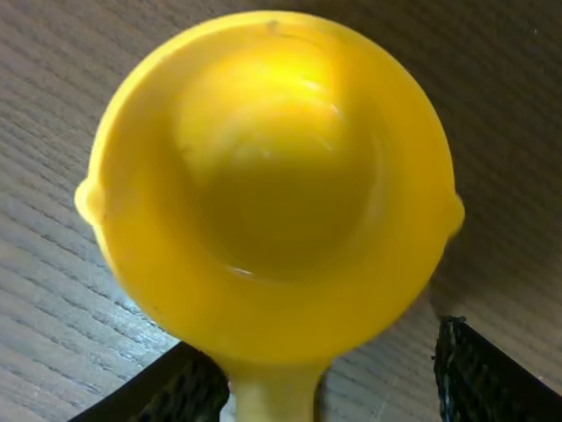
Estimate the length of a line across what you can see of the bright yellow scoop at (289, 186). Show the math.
Physical size ≈ 7.0 cm
Edges: (144, 310), (414, 80)
Size in pixels = √((414 − 144)² + (310 − 80)²) = 355 px
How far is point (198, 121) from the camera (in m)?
0.085
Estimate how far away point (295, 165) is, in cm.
9.2
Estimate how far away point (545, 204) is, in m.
0.104
